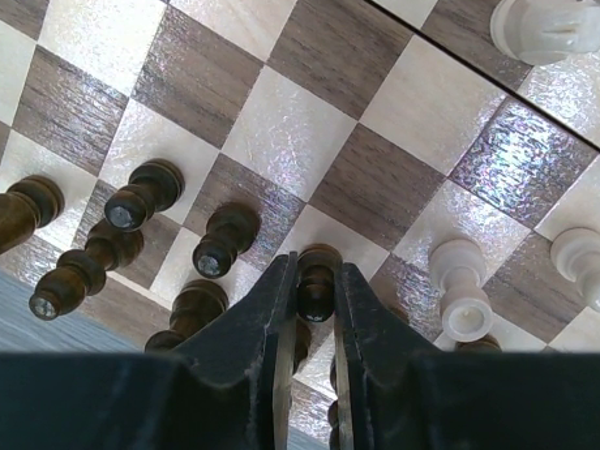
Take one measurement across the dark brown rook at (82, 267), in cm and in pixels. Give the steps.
True size ≈ 1.4 cm
Edge pixels: (68, 252), (102, 288)
Size in pixels = sqrt((102 - 68)^2 + (288 - 252)^2) = 50 px
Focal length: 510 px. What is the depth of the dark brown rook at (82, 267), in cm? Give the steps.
Distance from the camera = focal length * true size / size in pixels = 510 * 1.4 / 50 = 14.3 cm
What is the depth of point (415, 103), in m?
0.140
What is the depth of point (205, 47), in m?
0.141
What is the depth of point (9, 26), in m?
0.146
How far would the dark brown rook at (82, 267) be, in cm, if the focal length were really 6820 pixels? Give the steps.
Distance from the camera = focal length * true size / size in pixels = 6820 * 1.4 / 50 = 191.0 cm
